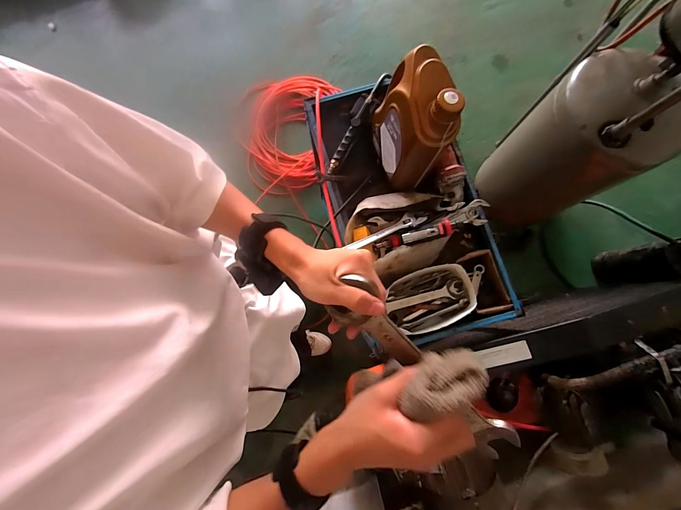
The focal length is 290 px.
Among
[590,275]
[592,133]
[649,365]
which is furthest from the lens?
[590,275]

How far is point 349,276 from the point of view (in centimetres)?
28.3

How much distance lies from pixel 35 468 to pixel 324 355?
1.277 m

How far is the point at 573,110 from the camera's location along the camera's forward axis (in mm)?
824

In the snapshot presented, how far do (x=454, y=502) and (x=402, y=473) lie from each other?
5.48 inches

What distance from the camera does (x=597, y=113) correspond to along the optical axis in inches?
31.02

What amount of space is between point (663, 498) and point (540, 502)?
26.6 cm

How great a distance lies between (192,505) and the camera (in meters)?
0.272

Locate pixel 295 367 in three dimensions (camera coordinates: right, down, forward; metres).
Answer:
(-0.081, 0.205, 0.534)

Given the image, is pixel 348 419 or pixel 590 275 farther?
pixel 590 275

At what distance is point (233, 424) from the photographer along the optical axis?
0.360 metres

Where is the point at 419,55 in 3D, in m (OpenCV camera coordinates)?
(0.146, -0.369, 0.539)

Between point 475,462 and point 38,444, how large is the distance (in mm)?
798

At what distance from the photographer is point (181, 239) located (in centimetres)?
31.1

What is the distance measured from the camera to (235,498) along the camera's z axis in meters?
0.310

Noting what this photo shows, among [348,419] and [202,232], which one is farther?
[202,232]

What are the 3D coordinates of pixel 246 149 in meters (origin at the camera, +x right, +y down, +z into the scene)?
(-0.484, -0.541, 1.501)

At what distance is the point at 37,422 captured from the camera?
6.50 inches

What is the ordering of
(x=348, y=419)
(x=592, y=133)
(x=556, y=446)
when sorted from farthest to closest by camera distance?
(x=592, y=133), (x=556, y=446), (x=348, y=419)

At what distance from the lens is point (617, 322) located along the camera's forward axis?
66.4cm

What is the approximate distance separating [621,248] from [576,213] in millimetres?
240

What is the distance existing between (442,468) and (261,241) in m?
0.710

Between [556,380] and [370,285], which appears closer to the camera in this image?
[370,285]
